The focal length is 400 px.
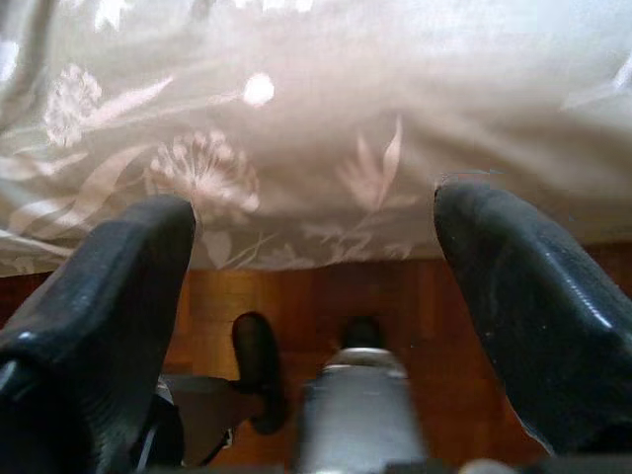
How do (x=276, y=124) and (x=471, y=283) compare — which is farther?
(x=276, y=124)

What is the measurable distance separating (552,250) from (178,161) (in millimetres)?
280

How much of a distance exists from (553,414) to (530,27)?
10.24 inches

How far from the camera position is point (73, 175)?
12.43 inches

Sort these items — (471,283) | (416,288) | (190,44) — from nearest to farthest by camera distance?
(471,283)
(190,44)
(416,288)

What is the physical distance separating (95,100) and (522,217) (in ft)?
1.07

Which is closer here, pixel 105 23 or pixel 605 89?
pixel 605 89

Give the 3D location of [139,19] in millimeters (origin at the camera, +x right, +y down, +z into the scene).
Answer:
(-129, -164, 297)

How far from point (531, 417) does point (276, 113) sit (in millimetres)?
250

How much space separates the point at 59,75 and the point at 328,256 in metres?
0.27

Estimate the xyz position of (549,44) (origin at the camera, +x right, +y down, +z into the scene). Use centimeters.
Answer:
(14.9, -11.9, 24.2)

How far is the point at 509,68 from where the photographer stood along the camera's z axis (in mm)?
247

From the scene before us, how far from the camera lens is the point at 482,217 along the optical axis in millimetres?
79

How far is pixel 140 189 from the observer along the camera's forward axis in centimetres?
31.1

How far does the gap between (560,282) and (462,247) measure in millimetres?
29

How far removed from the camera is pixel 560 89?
24.2cm

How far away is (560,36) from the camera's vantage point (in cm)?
24.1

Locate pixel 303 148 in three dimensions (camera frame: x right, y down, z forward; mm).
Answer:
(-5, -62, 281)

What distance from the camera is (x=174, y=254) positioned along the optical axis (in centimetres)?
8.8

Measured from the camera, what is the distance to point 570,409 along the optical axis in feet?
0.20

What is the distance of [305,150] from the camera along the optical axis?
0.28 m

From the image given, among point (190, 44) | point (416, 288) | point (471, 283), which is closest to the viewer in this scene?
point (471, 283)
